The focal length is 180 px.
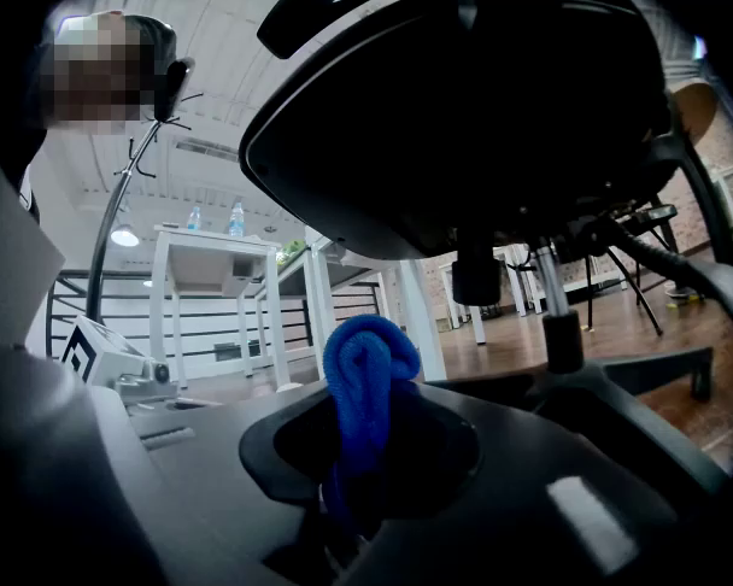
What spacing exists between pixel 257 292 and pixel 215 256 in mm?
1077

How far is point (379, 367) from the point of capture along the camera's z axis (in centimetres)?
8.6

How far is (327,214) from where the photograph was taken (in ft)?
0.72

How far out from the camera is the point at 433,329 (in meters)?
0.52

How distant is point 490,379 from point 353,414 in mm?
295

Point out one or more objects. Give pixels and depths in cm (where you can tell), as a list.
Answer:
- blue cloth [369,368]: 8.7 cm
- floor [628,317]
- chair [481,117]

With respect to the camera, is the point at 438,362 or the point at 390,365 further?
the point at 438,362

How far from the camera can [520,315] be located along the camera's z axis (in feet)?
5.25

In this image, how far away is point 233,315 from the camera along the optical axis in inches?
65.13

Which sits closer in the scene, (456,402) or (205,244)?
(456,402)

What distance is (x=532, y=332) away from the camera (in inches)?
34.84

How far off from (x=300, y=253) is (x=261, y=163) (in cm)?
92.2

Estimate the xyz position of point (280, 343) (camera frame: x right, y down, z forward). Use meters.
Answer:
(-0.407, 0.238, 0.799)

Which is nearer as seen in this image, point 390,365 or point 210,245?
point 390,365

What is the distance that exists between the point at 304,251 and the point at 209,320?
55.43 inches

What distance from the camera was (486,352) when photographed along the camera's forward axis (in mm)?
830

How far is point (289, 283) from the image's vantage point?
1395 millimetres

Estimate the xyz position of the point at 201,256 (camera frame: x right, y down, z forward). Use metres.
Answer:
(-0.789, -0.173, 0.684)
